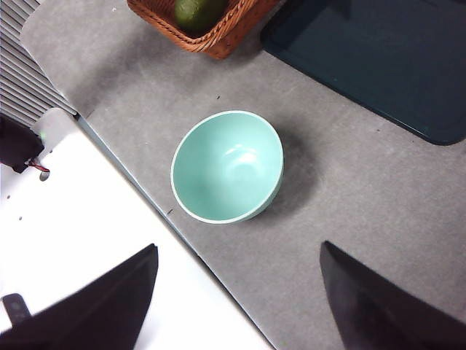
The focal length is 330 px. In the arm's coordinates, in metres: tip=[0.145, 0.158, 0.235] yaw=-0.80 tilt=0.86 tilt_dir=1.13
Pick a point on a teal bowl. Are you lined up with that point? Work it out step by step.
Teal bowl: at (227, 165)
Going straight down, the gripper lands at: (324, 295)
Offset right in the image ≈ -0.095 m
Offset up in the image ≈ 0.141 m
Image right, in the arm's axes = (cos(yaw), sin(yaw)) = (cos(-0.80), sin(-0.80)) = (0.697, -0.717)
Image up, in the arm's axes = (-sin(yaw), cos(yaw)) = (0.717, 0.697)
Move = offset right · image right + offset up · image up = -0.095 · (0.697, -0.717) + 0.141 · (0.717, 0.697) = (0.035, 0.166) m
Target = tip + move = (0.145, 0.158) + (0.035, 0.166) = (0.180, 0.324) m
Distance to move = √(0.035² + 0.166²) = 0.170 m
Lined up (within 0.02 m)? 0.170 ≥ 0.02, so no
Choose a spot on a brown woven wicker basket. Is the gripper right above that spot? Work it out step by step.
Brown woven wicker basket: at (243, 14)
Going straight down, the gripper lands at: (324, 295)
Offset right in the image ≈ -0.052 m
Offset up in the image ≈ 0.299 m
Image right, in the arm's axes = (cos(yaw), sin(yaw)) = (cos(-0.80), sin(-0.80)) = (0.697, -0.717)
Image up, in the arm's axes = (-sin(yaw), cos(yaw)) = (0.717, 0.697)
Move = offset right · image right + offset up · image up = -0.052 · (0.697, -0.717) + 0.299 · (0.717, 0.697) = (0.178, 0.246) m
Target = tip + move = (0.145, 0.158) + (0.178, 0.246) = (0.323, 0.404) m
Distance to move = √(0.178² + 0.246²) = 0.304 m
Lined up (within 0.02 m)? 0.304 ≥ 0.02, so no
